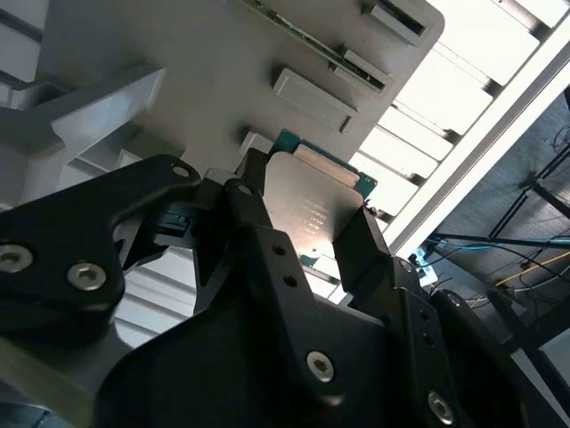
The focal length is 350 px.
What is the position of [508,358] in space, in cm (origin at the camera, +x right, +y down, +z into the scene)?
(6.1, 4.0, 9.4)

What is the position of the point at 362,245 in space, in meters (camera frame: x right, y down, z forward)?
(0.030, 0.013, 0.134)

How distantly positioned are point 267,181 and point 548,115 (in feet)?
4.107

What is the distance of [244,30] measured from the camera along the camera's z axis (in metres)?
0.218

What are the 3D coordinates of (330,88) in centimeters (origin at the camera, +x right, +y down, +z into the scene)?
(3.1, -8.2, 23.3)

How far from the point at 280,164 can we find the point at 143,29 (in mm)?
155

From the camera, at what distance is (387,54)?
22.2 cm

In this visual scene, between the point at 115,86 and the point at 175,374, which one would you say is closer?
the point at 175,374

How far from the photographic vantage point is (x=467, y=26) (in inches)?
8.62

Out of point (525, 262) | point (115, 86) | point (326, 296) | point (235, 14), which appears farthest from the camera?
point (525, 262)

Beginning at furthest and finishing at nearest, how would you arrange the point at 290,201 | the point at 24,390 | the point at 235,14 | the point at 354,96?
the point at 354,96 > the point at 235,14 > the point at 290,201 > the point at 24,390

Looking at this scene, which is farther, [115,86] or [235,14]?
[235,14]

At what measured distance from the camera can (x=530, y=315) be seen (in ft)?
4.734

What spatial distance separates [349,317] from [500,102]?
229mm

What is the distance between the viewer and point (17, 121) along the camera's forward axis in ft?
0.386

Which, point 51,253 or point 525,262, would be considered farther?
point 525,262

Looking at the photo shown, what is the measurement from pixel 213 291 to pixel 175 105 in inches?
7.17

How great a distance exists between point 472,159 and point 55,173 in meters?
0.264

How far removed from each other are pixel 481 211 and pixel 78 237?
1.369m

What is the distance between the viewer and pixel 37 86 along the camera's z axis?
0.218 metres

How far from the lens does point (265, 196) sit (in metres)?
0.140

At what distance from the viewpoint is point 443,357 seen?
80 millimetres

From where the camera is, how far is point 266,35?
21.9 cm
